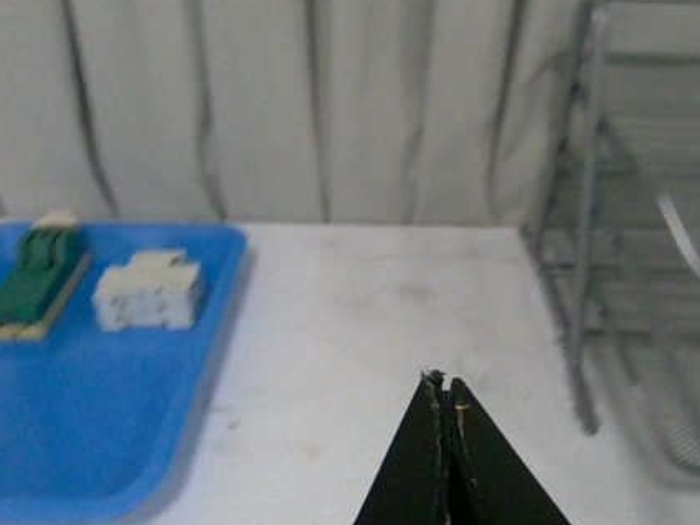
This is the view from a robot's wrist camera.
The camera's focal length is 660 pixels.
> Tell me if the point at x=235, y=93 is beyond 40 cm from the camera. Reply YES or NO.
YES
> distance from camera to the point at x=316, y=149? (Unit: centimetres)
63.7
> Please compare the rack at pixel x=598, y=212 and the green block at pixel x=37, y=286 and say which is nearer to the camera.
rack
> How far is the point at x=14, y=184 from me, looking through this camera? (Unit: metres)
0.675
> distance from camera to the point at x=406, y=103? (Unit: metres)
0.606
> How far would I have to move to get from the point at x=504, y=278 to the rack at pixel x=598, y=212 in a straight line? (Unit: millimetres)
158
